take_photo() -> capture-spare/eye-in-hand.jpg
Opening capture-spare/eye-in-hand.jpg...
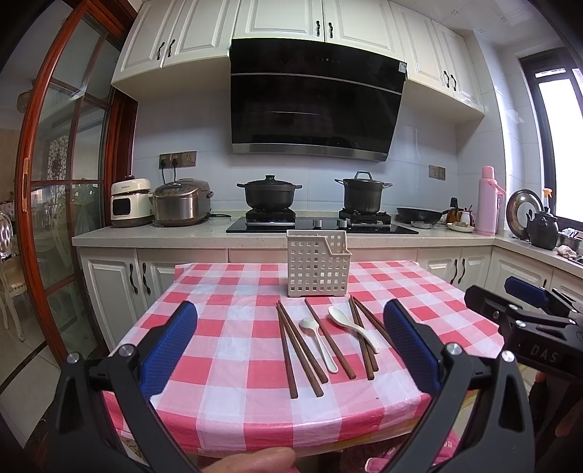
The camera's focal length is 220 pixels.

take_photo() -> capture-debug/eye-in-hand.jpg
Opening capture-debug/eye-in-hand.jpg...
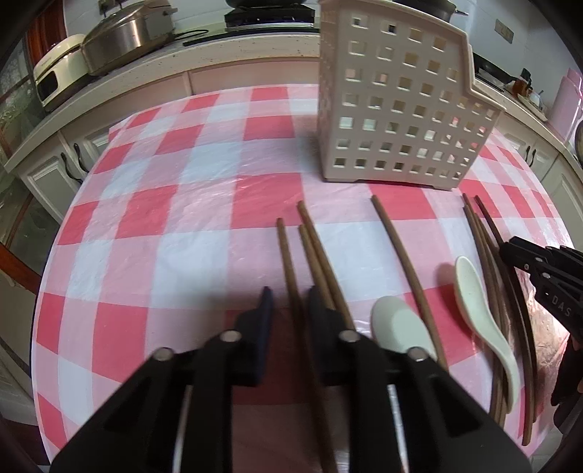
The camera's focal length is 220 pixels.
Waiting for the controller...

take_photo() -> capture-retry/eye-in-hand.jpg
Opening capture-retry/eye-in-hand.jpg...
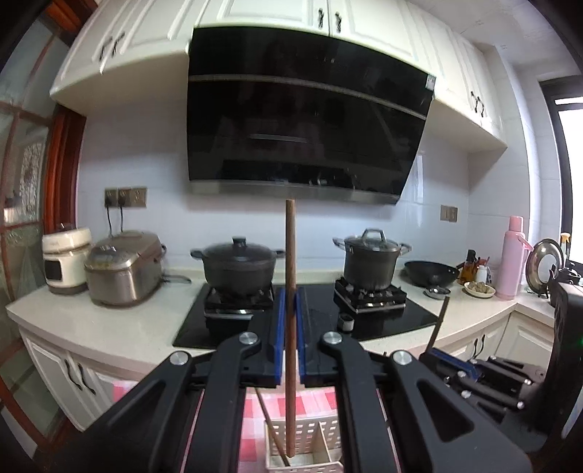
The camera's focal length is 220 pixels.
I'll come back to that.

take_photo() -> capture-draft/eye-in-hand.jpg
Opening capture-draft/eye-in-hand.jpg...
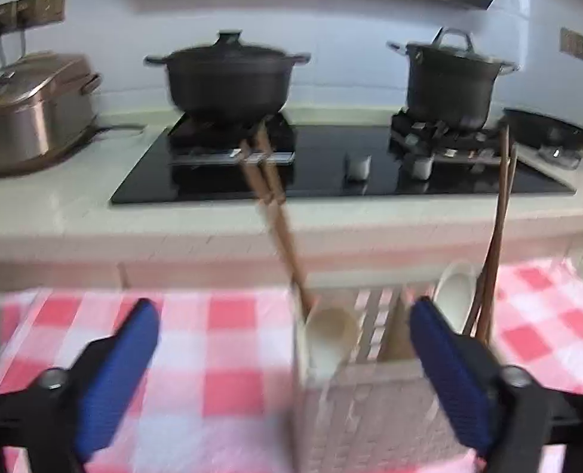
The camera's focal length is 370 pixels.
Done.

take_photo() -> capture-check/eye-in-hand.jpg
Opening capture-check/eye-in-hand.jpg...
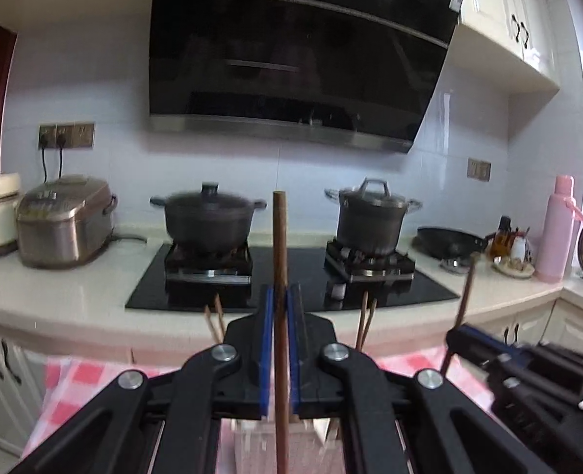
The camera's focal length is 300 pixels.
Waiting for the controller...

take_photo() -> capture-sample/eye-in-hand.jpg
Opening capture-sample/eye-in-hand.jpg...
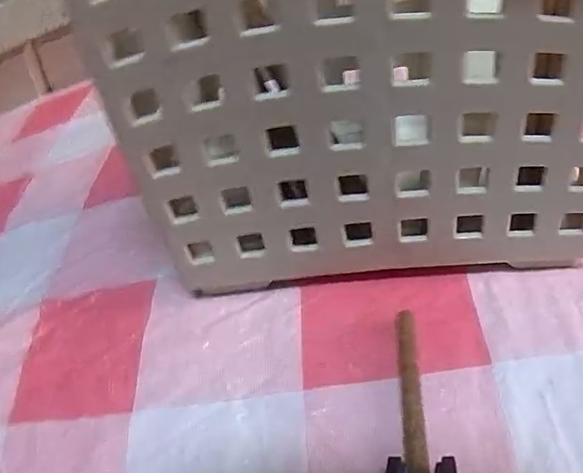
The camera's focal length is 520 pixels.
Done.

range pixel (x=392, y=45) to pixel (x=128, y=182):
7 inches
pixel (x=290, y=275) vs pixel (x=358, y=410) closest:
pixel (x=358, y=410)
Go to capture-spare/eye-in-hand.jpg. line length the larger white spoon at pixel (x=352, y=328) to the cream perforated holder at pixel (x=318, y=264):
7 inches
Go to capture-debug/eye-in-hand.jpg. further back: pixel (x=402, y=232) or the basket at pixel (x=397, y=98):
pixel (x=402, y=232)
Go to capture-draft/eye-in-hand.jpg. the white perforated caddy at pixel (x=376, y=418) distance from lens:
7 inches
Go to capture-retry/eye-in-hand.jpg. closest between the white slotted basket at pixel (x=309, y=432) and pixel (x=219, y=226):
the white slotted basket at pixel (x=309, y=432)
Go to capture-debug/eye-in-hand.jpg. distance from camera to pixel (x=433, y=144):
5 inches
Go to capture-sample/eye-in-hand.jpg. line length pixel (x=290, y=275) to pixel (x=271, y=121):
2 inches
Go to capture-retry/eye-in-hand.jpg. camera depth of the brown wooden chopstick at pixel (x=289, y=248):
6 inches
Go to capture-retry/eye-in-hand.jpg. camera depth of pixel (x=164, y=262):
36 inches
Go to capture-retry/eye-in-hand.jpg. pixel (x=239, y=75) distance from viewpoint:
22 inches
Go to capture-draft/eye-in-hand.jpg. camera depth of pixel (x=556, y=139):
31 inches
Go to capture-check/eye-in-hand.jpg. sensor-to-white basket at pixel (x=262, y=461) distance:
11 inches
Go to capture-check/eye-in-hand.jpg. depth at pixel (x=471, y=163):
48 inches
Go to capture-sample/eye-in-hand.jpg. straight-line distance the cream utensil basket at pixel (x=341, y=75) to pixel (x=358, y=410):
4 inches
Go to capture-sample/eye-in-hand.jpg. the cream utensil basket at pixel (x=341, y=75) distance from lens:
5 inches
